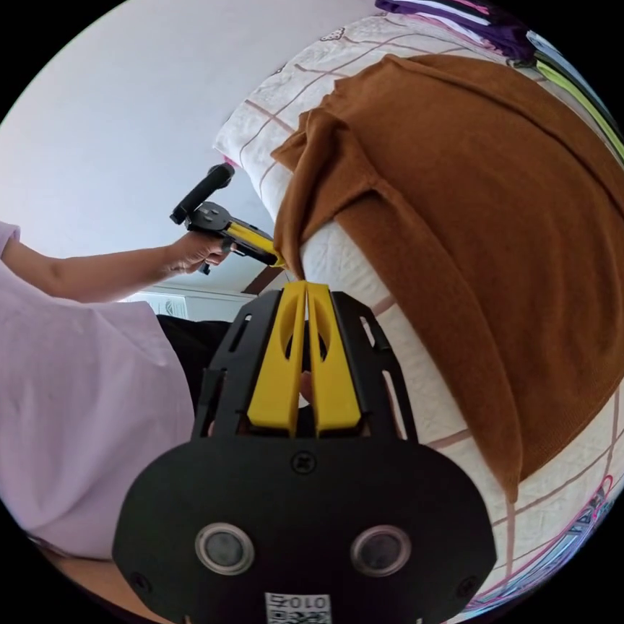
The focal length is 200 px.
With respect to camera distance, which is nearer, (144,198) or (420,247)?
(420,247)

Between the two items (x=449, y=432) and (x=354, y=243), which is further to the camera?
(x=354, y=243)

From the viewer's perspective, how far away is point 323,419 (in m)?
0.061

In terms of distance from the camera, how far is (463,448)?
171 mm

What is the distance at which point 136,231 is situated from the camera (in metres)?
0.733

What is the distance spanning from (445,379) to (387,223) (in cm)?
19.9

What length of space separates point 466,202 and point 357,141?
0.615 feet

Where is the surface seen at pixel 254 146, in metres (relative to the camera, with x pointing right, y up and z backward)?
(-0.167, 0.486, -0.463)

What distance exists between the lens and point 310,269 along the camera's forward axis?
1.077 ft

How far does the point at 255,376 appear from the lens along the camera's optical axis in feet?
0.233

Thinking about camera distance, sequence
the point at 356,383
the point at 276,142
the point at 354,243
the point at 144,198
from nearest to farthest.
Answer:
1. the point at 356,383
2. the point at 354,243
3. the point at 276,142
4. the point at 144,198

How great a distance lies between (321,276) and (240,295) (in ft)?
4.796

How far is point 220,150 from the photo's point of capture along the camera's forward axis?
0.581 m

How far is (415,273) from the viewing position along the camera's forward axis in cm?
21.4

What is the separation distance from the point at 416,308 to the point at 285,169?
0.375 meters

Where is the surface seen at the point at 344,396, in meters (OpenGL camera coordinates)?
(0.011, -0.030, -0.067)

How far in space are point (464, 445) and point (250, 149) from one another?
80.1cm

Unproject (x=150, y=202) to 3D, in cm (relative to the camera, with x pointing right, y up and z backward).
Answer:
(-72.2, 49.0, -65.4)

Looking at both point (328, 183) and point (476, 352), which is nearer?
point (476, 352)

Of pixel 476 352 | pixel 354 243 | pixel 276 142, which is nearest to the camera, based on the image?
pixel 476 352

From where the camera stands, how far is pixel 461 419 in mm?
177

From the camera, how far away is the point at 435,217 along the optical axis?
0.665 feet

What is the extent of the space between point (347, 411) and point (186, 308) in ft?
4.856
